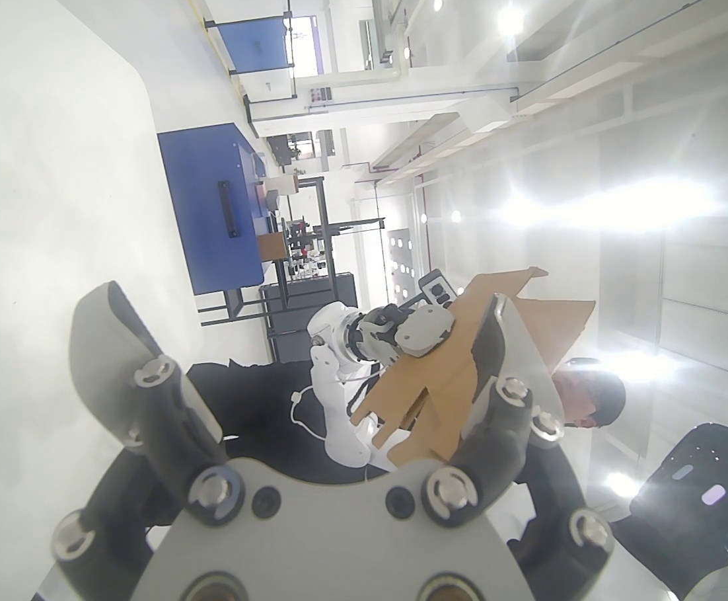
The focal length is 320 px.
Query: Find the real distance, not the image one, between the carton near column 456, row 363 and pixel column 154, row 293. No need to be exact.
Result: About 52 cm
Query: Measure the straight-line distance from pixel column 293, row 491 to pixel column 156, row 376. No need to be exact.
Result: About 4 cm
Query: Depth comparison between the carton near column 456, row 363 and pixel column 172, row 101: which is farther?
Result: Pixel column 172, row 101
